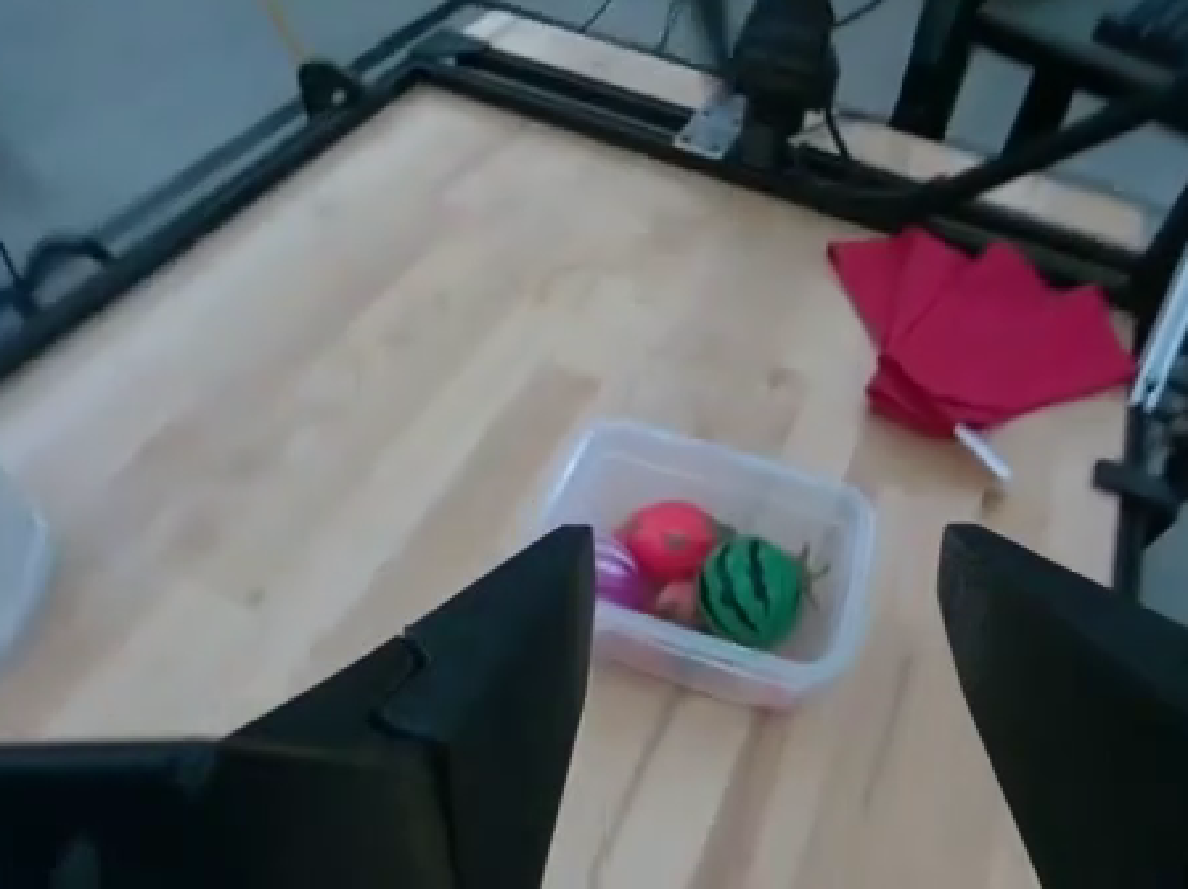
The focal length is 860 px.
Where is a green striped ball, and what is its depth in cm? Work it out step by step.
Position in the image: (752, 572)
Opposite edges: (699, 592), (803, 592)
Apparent size = 803 − 699 = 104 px
Physical size ≈ 5.5 cm
Depth = focal length × physical size / apparent size = 860 × 5.5 / 104 = 45.5 cm
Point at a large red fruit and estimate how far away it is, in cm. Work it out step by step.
Position in the image: (670, 533)
Opposite edges: (640, 568), (700, 508)
Apparent size = √((700 − 640)² + (568 − 508)²) = 85 px
Physical size ≈ 4.9 cm
Depth = focal length × physical size / apparent size = 860 × 4.9 / 85 = 49.6 cm
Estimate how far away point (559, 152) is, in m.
0.80
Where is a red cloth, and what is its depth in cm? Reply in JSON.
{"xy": [998, 347], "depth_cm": 66.8}
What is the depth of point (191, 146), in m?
2.03
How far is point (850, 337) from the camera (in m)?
0.68
